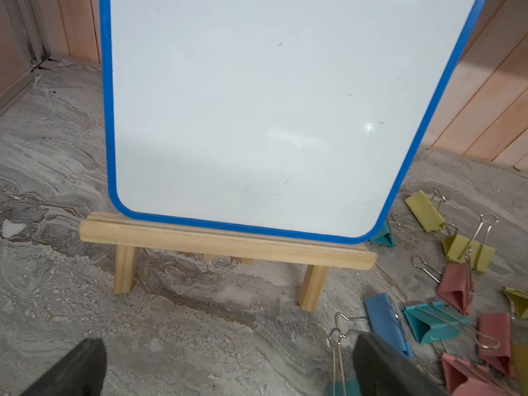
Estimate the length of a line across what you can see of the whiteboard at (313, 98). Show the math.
Real size: about 20.7 cm
Opposite edges: (104, 98), (439, 98)
Size in the image = 439 - 104 = 335 px
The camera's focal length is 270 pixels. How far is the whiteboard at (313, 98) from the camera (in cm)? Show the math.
Depth = focal length * real size / size in the image = 270 * 20.7 / 335 = 16.7 cm
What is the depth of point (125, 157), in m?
0.175
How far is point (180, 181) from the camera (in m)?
0.184
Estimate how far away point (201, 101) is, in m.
0.163
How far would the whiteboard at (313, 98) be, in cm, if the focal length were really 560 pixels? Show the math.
Depth = focal length * real size / size in the image = 560 * 20.7 / 335 = 34.6 cm
